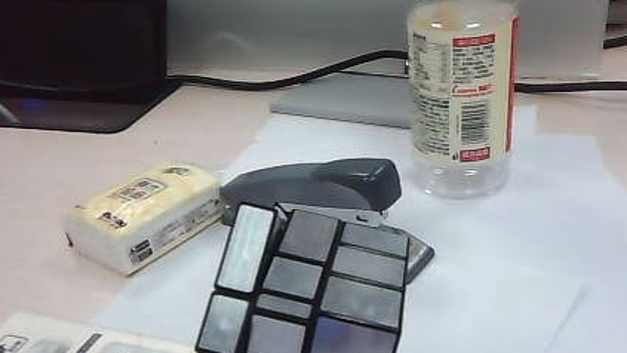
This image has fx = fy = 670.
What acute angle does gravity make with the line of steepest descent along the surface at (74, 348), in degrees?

89 degrees

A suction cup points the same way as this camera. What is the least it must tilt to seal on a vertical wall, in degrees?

29 degrees

